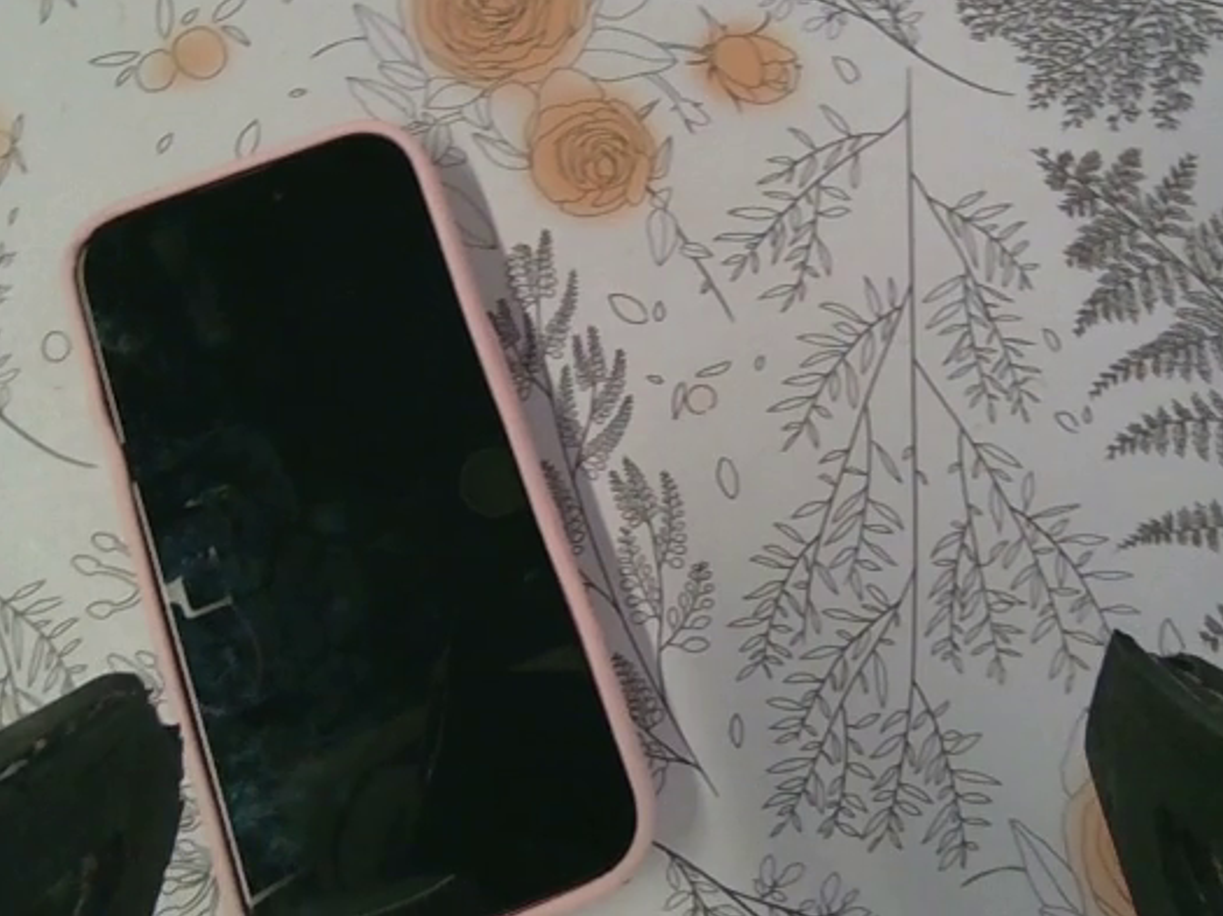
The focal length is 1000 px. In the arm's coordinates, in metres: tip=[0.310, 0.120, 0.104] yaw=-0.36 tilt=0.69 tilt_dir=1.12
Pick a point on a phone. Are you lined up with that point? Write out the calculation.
Phone: at (427, 772)
Spot straight below the gripper: (627, 671)
Offset right in the image ≈ -0.035 m
Offset up in the image ≈ -0.017 m
Image right, in the arm's axes = (cos(yaw), sin(yaw)) = (cos(-0.36), sin(-0.36)) = (0.936, -0.352)
Image up, in the arm's axes = (-sin(yaw), cos(yaw)) = (0.352, 0.936)
Move = offset right · image right + offset up · image up = -0.035 · (0.936, -0.352) + (-0.017) · (0.352, 0.936) = (-0.039, -0.004) m
Goal = tip + move = (0.310, 0.120) + (-0.039, -0.004) = (0.271, 0.116) m
Length of the move = √((-0.039)² + (-0.004)²) = 0.039 m
Lined up (within 0.02 m)? 0.039 ≥ 0.02, so no
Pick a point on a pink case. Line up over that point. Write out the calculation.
Pink case: at (495, 371)
Spot straight below the gripper: (627, 671)
Offset right in the image ≈ -0.025 m
Offset up in the image ≈ 0.055 m
Image right, in the arm's axes = (cos(yaw), sin(yaw)) = (cos(-0.36), sin(-0.36)) = (0.936, -0.352)
Image up, in the arm's axes = (-sin(yaw), cos(yaw)) = (0.352, 0.936)
Move = offset right · image right + offset up · image up = -0.025 · (0.936, -0.352) + 0.055 · (0.352, 0.936) = (-0.004, 0.060) m
Goal = tip + move = (0.310, 0.120) + (-0.004, 0.060) = (0.306, 0.180) m
Length of the move = √((-0.004)² + 0.060²) = 0.060 m
Already lined up (within 0.02 m)? 0.060 ≥ 0.02, so no
